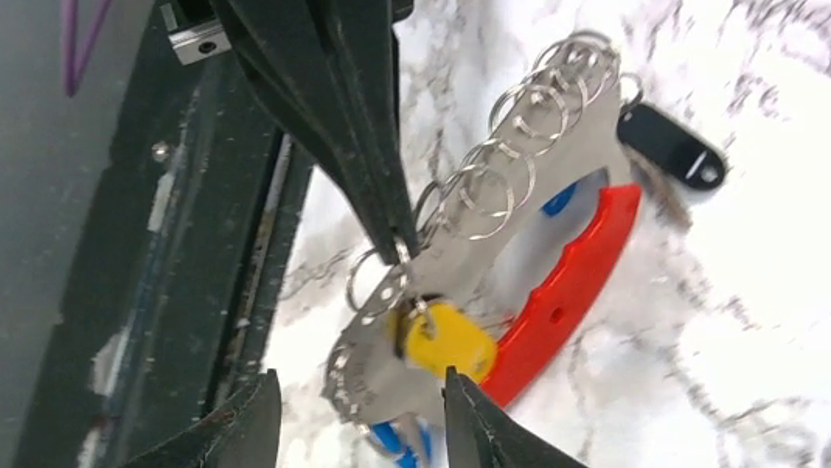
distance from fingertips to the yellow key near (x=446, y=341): 57 millimeters
